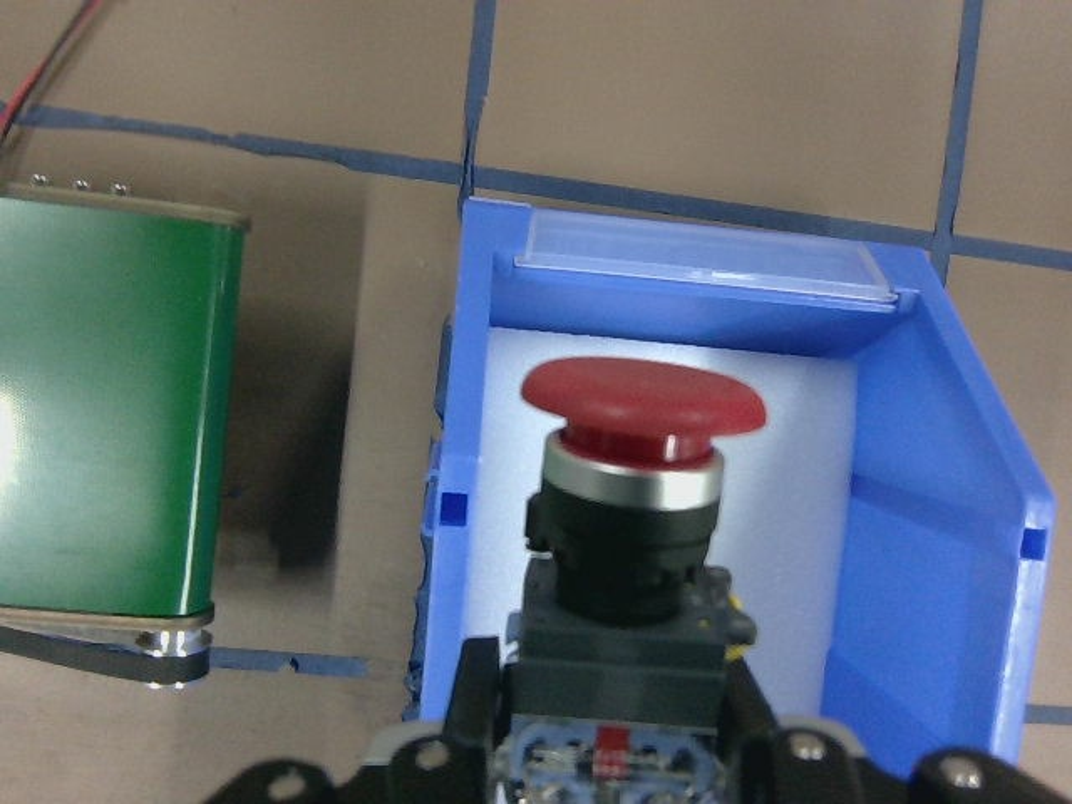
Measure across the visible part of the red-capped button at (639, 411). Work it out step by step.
Physical size ≈ 4.0 cm
Opposite edges: (530, 402), (764, 422)
Apparent size = √((764 − 530)² + (422 − 402)²) = 235 px
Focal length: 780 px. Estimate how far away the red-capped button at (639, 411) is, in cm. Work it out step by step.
Depth = focal length × physical size / apparent size = 780 × 4.0 / 235 = 13.3 cm
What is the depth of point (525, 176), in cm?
36.6
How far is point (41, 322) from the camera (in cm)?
28.3
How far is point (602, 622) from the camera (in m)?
0.131
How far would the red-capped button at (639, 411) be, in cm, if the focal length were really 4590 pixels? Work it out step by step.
Depth = focal length × physical size / apparent size = 4590 × 4.0 / 235 = 78.1 cm
